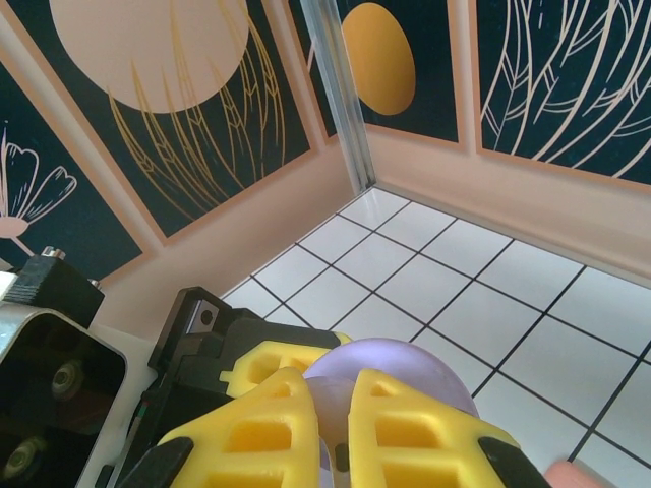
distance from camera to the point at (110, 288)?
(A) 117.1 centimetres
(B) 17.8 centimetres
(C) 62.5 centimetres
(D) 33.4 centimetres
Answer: (C) 62.5 centimetres
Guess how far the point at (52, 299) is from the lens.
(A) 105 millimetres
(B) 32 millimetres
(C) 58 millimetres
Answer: (A) 105 millimetres
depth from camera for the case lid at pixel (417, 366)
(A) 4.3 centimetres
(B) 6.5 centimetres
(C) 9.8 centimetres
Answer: (C) 9.8 centimetres
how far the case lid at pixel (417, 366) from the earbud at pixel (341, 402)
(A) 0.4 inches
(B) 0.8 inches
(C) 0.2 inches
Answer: (B) 0.8 inches
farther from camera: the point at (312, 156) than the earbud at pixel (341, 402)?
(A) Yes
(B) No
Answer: (A) Yes
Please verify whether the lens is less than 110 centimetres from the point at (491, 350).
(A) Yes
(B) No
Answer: (A) Yes
